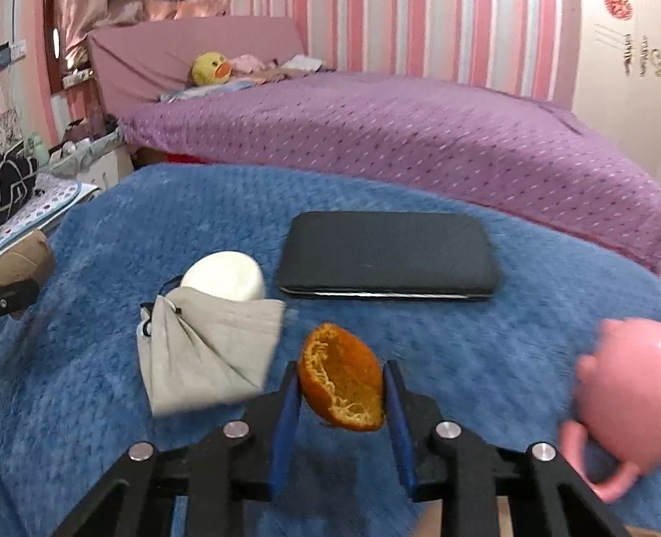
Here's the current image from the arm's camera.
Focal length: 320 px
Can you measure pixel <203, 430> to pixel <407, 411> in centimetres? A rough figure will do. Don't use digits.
eleven centimetres
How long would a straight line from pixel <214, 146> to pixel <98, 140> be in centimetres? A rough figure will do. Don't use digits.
fifty-nine centimetres
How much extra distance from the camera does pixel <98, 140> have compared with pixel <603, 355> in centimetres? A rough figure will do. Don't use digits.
ninety-one centimetres
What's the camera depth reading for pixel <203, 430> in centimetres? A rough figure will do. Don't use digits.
fourteen centimetres
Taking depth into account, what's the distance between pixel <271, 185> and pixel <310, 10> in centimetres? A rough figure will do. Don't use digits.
two hundred ninety-six centimetres
